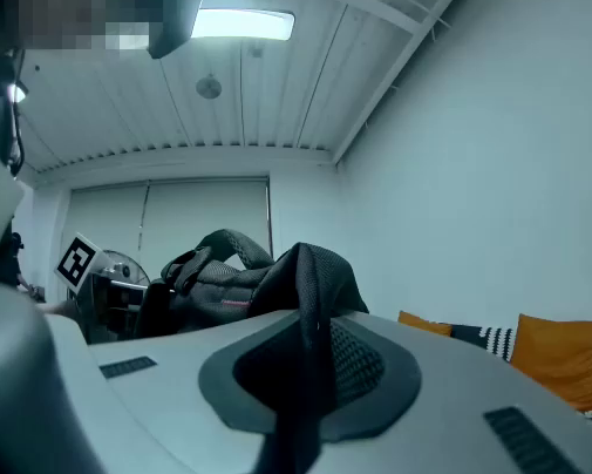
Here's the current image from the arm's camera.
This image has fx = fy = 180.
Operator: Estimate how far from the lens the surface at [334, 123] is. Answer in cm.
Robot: 178.6 cm
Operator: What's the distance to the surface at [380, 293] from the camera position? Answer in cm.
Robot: 169.2 cm
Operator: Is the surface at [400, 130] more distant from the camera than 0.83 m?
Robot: yes
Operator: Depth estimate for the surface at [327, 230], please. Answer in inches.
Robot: 83.1 in
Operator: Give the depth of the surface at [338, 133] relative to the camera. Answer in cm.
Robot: 193.6 cm
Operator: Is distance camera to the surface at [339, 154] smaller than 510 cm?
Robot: yes
